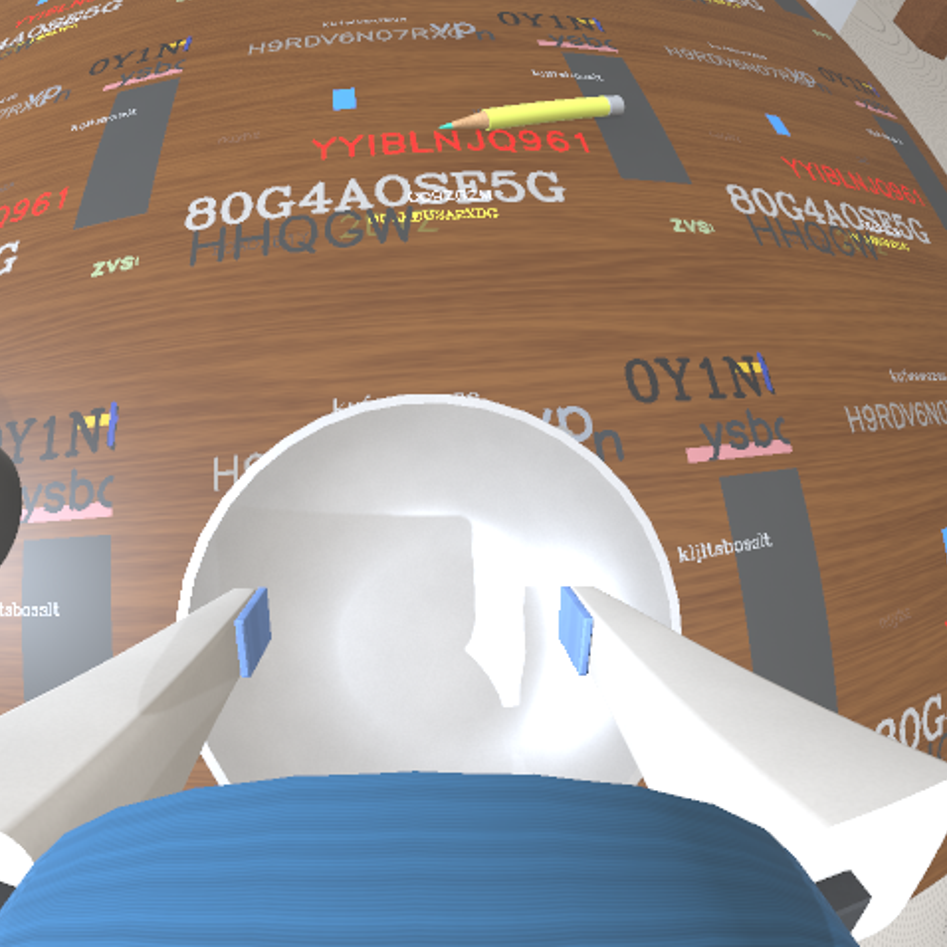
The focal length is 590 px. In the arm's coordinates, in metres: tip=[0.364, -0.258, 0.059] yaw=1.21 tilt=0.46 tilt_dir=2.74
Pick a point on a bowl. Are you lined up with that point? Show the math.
Bowl: at (424, 595)
Going straight down, the gripper lands at: (411, 621)
Gap right in the picture ≈ 0.004 m
Gap up in the picture ≈ 0.008 m
Picture right, in the arm's axes = (cos(yaw), sin(yaw)) = (cos(1.21), sin(1.21)) = (0.353, 0.936)
Picture up, in the arm's axes = (-sin(yaw), cos(yaw)) = (-0.936, 0.353)
Move = gap right · picture right + gap up · picture up = 0.004 · (0.353, 0.936) + 0.008 · (-0.936, 0.353) = (-0.006, 0.007) m
Goal = tip + move = (0.364, -0.258) + (-0.006, 0.007) = (0.358, -0.251) m
Length of the move = √((-0.006)² + 0.007²) = 0.009 m
Lined up (within 0.02 m)? 0.009 < 0.02, so yes
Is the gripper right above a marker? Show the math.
Marker: at (541, 113)
Going straight down, the gripper lands at: (411, 621)
Gap right in the picture ≈ 0.066 m
Gap up in the picture ≈ 0.232 m
Picture right, in the arm's axes = (cos(yaw), sin(yaw)) = (cos(1.21), sin(1.21)) = (0.353, 0.936)
Picture up, in the arm's axes = (-sin(yaw), cos(yaw)) = (-0.936, 0.353)
Move = gap right · picture right + gap up · picture up = 0.066 · (0.353, 0.936) + 0.232 · (-0.936, 0.353) = (-0.194, 0.144) m
Goal = tip + move = (0.364, -0.258) + (-0.194, 0.144) = (0.170, -0.114) m
Length of the move = √((-0.194)² + 0.144²) = 0.242 m
Lined up (within 0.02 m)? 0.242 ≥ 0.02, so no
